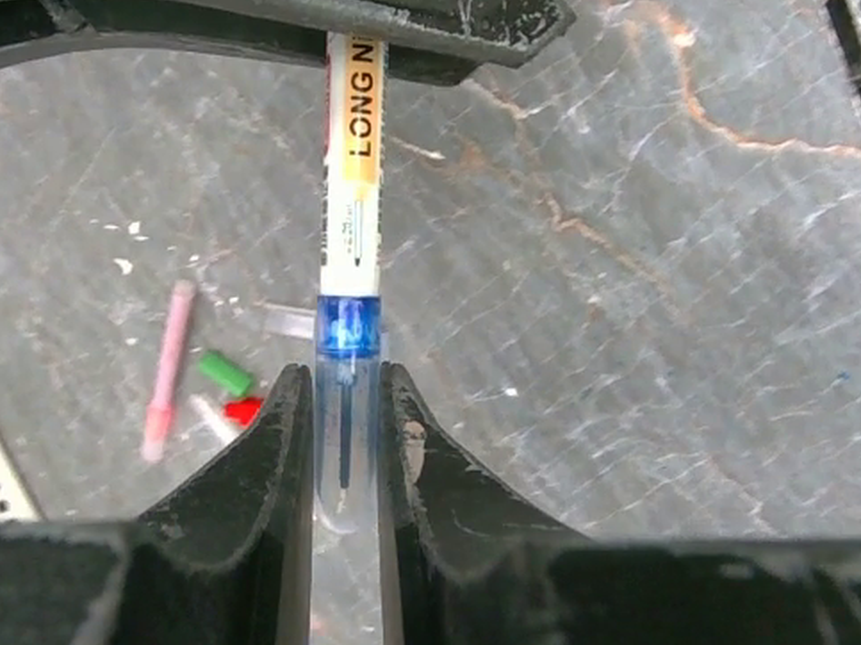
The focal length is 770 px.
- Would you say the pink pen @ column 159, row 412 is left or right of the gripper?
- left
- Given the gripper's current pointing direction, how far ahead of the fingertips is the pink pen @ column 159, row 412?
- approximately 14.5 cm
